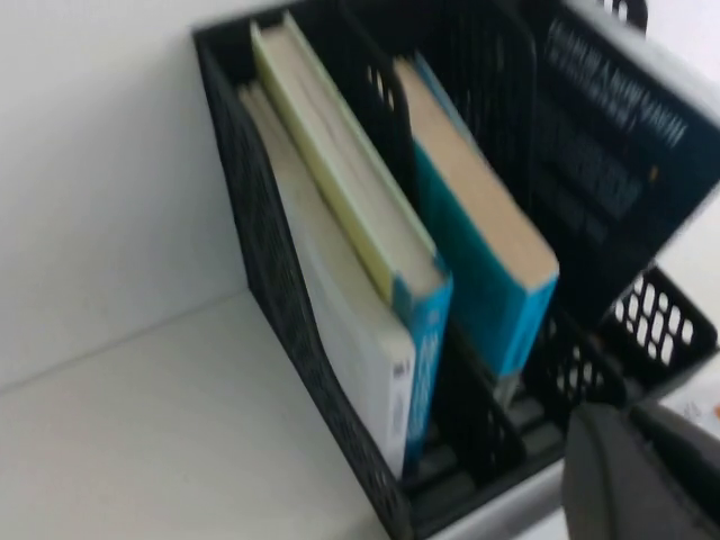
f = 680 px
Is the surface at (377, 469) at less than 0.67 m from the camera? Yep
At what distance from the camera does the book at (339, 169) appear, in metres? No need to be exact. 0.35
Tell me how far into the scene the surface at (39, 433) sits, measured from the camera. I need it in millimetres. 521
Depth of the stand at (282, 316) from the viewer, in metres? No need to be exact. 0.52
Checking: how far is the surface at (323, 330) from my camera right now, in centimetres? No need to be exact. 43
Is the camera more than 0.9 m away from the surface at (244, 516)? Nope
